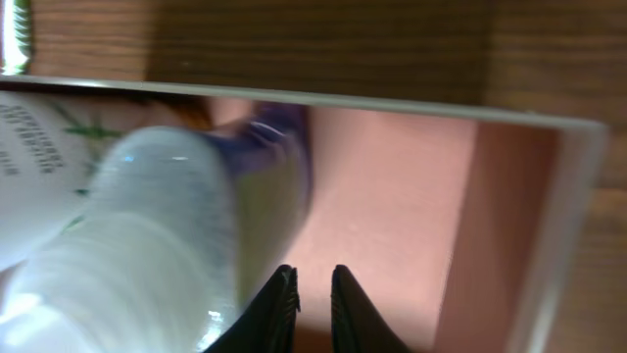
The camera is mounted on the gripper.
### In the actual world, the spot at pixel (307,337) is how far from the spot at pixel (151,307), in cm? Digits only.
14.9

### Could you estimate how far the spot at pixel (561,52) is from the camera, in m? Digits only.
0.139

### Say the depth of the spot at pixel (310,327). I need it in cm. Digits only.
20.6

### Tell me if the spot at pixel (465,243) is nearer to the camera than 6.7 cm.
no

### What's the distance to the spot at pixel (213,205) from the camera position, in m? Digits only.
0.096

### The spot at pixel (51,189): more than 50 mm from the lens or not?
yes

